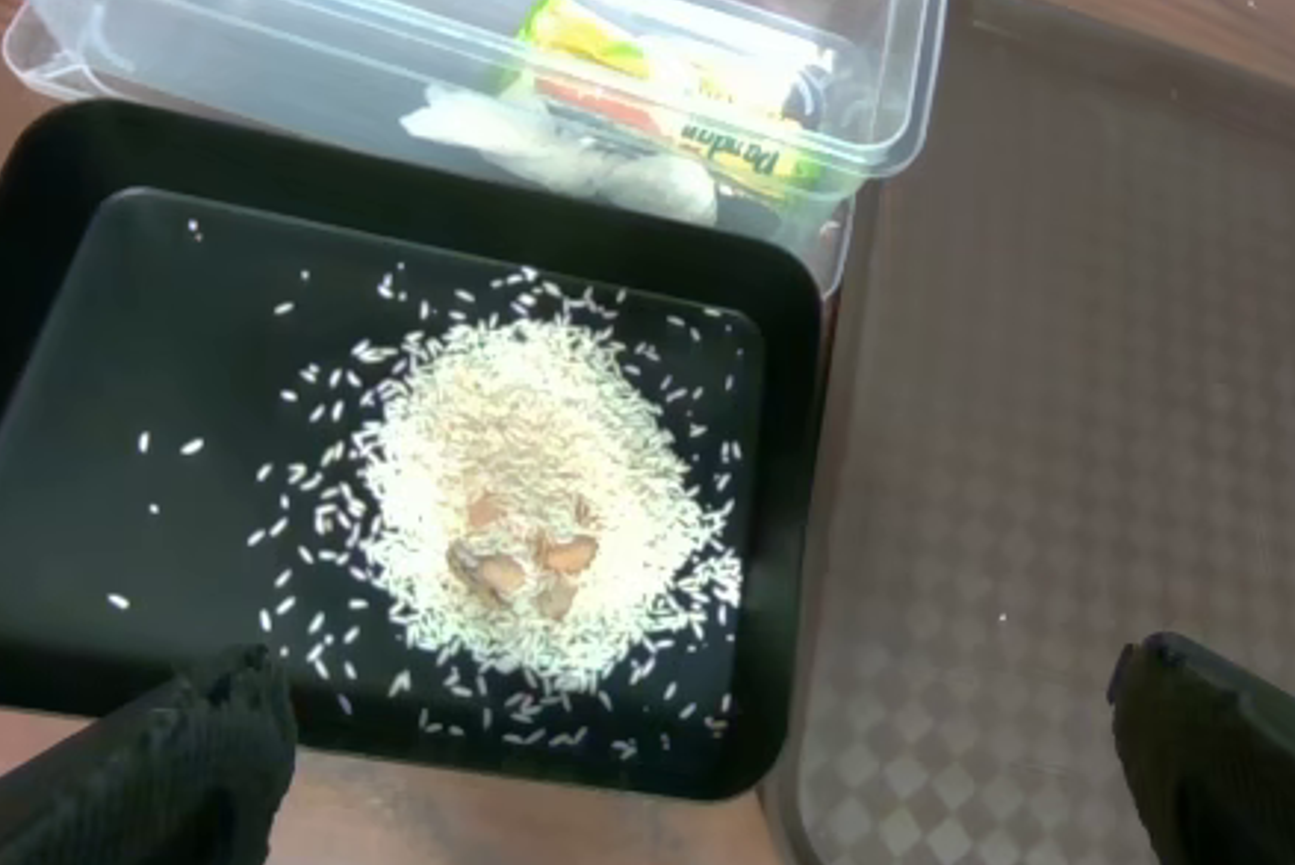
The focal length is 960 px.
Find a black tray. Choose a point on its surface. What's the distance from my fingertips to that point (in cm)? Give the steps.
Where the fingertips would meet: pixel (687, 690), depth ≈ 9.5 cm
Black tray: pixel (169, 219), depth ≈ 34.3 cm
Forward = object depth − fingertip depth = 34.3 − 9.5 = 24.8 cm
Right of the fingertips ≈ -18.9 cm
Down from the fingertips ≈ -8.1 cm
Total distance = √(forward² + right² + down²) = √(24.8² + (-18.9)² + (-8.1)²) = 32.2 cm
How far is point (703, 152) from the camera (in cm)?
31.8
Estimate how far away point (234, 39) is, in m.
0.31
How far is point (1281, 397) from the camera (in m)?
0.42
